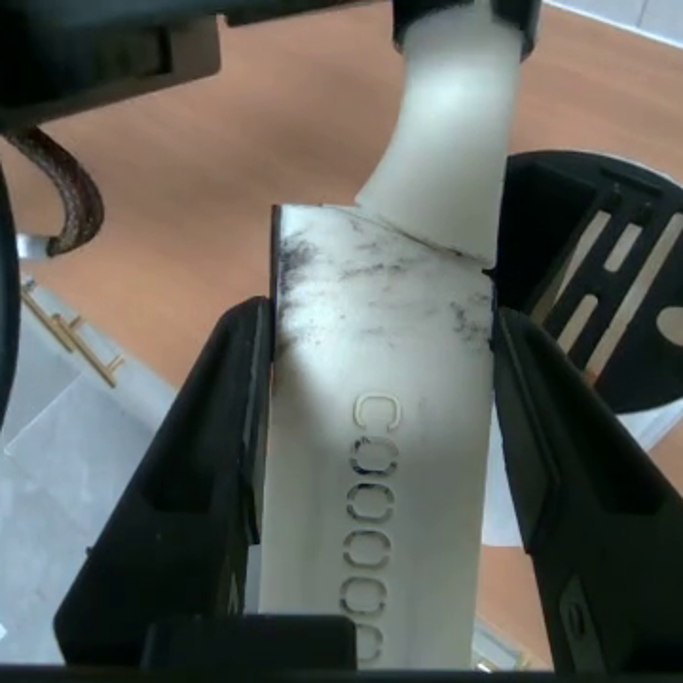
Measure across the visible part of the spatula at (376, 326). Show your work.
Physical span ≈ 4.4 cm
Endpoints: (276, 316), (489, 339)
Span in the image = √((489 − 276)² + (339 − 316)²) = 214 px
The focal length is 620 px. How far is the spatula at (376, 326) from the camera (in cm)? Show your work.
Distance = focal length × physical span ÷ span in the image = 620 × 4.4 ÷ 214 = 12.7 cm
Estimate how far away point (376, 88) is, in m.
0.68
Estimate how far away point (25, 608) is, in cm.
115.1
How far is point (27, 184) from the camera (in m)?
0.62
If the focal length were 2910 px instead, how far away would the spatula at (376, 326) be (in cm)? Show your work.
Distance = focal length × physical span ÷ span in the image = 2910 × 4.4 ÷ 214 = 59.8 cm
